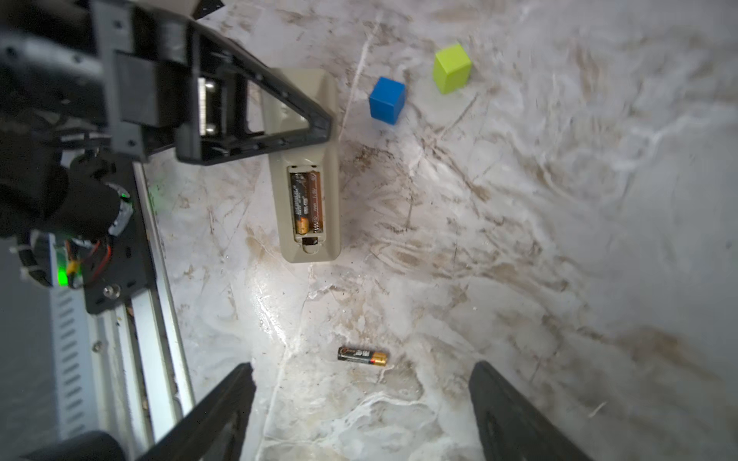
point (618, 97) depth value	27.8 cm
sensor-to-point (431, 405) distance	21.7 cm
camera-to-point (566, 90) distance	28.7 cm
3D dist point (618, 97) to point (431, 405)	35.1 cm
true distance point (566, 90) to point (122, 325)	53.1 cm
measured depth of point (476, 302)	23.6 cm
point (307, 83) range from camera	16.0 cm
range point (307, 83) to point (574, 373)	29.0 cm
